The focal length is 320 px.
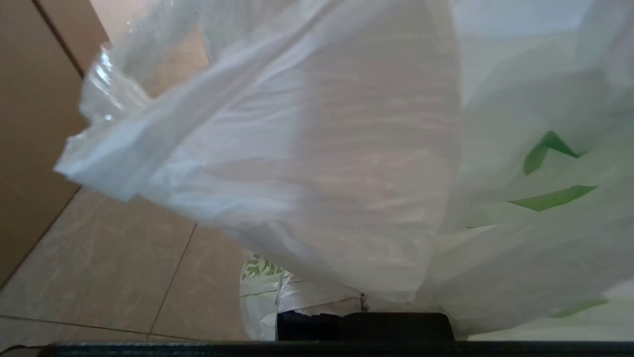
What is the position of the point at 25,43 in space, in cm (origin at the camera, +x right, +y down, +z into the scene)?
(-72.5, -33.0, 78.3)

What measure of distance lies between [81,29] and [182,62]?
1.606 ft

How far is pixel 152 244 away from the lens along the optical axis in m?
0.834

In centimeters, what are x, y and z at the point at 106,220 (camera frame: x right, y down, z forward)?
(-59.3, 11.8, 88.4)

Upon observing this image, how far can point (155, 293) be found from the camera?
2.443 ft

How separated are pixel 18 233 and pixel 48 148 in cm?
22.6

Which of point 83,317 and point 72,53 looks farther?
point 72,53

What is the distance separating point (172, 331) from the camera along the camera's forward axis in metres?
0.688

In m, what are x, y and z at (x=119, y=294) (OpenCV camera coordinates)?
(-0.471, 0.272, 0.744)

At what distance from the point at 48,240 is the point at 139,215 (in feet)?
0.758

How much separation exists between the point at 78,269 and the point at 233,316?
0.422m

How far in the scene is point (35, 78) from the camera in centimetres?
81.0

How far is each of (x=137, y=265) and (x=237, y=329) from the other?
316mm

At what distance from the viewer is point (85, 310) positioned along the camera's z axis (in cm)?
72.0

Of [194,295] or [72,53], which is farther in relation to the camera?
[72,53]

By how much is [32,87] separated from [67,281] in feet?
1.626

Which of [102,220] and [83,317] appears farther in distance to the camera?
[102,220]

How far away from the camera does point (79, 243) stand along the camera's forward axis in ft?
2.744

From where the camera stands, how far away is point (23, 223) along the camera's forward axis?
0.796 meters

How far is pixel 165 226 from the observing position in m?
0.872

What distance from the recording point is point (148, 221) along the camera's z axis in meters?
0.883
